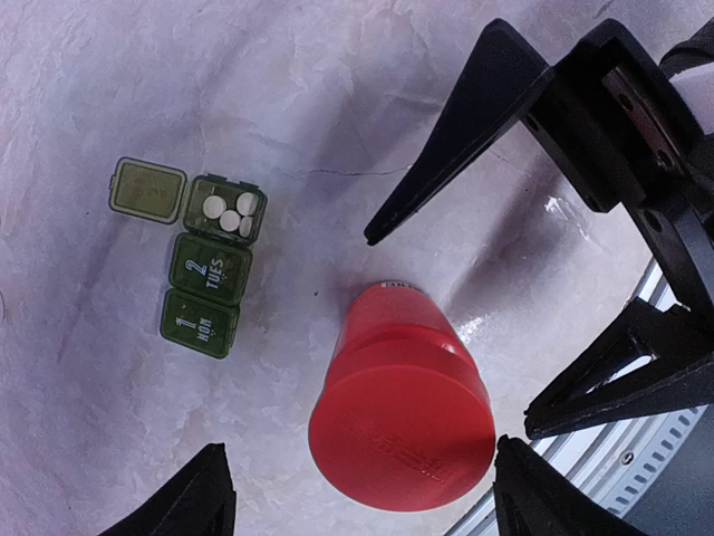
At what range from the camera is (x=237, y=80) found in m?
0.194

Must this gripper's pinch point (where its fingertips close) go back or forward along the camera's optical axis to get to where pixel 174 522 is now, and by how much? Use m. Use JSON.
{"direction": "back", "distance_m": 0.033}

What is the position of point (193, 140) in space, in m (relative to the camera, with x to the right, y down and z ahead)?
(-0.092, -0.072, 0.199)

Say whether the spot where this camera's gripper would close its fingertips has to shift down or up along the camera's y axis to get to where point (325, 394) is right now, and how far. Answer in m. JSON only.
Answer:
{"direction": "up", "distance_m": 0.018}

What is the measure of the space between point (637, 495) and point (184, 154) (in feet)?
1.295

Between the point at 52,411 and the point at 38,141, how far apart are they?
0.664 ft

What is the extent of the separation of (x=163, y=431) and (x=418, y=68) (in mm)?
270

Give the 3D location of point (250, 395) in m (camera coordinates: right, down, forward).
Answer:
(-0.063, 0.074, 0.217)

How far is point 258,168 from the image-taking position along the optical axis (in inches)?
7.88

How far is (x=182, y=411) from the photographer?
0.221 m

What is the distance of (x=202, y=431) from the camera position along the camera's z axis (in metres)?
0.222

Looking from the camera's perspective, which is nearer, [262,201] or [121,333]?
[262,201]

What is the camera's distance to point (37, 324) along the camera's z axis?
21.9 cm

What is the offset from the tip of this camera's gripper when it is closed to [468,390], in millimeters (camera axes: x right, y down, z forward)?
(26, -21, -3)

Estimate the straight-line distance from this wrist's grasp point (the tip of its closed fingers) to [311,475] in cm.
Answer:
15.4

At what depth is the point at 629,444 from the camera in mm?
210

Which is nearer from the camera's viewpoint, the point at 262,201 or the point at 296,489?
the point at 262,201

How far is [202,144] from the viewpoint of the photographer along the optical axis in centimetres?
19.9

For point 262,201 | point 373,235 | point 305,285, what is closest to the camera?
point 373,235

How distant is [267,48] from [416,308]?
0.160m

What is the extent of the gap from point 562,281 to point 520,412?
0.267 ft

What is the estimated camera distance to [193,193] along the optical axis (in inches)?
7.21

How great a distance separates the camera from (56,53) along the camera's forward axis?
7.60 inches

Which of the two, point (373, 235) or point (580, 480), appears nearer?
point (373, 235)

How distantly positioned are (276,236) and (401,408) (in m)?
0.133

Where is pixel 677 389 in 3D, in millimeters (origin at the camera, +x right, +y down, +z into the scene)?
(99, 37, 90)

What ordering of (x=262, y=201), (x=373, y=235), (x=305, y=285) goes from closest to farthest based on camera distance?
(x=373, y=235)
(x=262, y=201)
(x=305, y=285)
